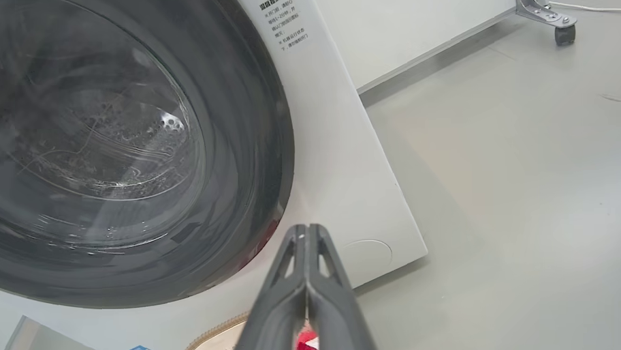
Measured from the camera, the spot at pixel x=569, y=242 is 49.7 centimetres away.
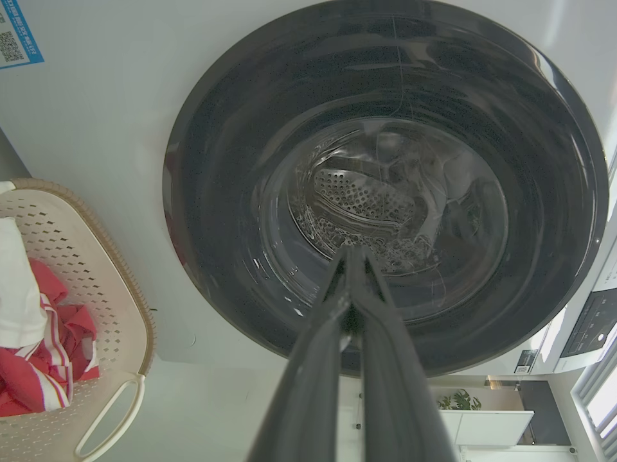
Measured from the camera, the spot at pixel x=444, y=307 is 41.8 centimetres away.
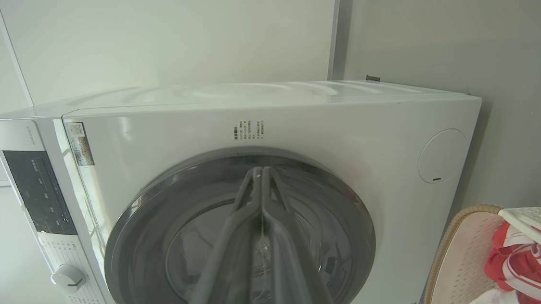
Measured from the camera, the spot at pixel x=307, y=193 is 40.5 centimetres away.
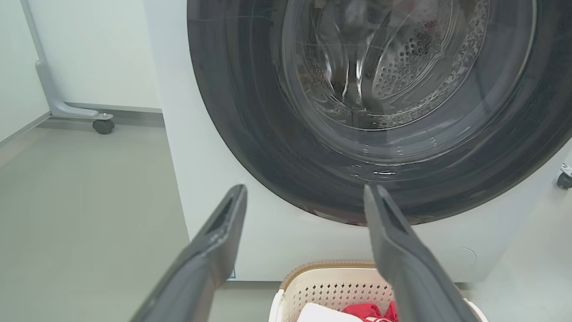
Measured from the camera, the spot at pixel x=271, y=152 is 41.0 centimetres away.
